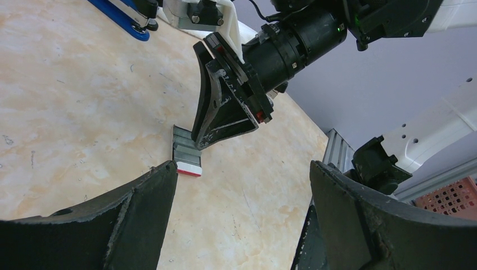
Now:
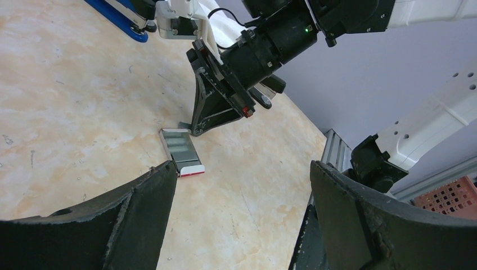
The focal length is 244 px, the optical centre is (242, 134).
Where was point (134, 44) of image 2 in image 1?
[136, 42]
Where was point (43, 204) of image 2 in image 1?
[44, 205]
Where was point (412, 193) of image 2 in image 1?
[413, 194]
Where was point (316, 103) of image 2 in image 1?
[318, 102]
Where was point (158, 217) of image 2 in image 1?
on the gripper
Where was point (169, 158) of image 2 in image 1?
[170, 158]
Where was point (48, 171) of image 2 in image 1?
[49, 171]
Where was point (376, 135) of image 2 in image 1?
[381, 137]
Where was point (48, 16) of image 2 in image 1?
[49, 14]
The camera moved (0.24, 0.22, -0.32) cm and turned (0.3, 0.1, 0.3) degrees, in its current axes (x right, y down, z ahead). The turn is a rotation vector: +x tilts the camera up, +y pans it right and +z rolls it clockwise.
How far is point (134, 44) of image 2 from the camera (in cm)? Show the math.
In image 1: (136, 42)
Lens distortion: small
Without the rotation = (136, 42) rotated by (-0.3, -0.1, -0.3) degrees = (135, 44)
Shift in x = 135 - 134 = 1 px, too small to triangulate
Depth ≈ 40.3 cm
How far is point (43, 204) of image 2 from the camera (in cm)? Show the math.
In image 1: (44, 205)
Lens distortion: small
Without the rotation = (44, 205) rotated by (-0.3, -0.1, -0.3) degrees = (43, 208)
Shift in y = 208 - 204 = 4 px, too small to triangulate
Depth ≈ 20.0 cm
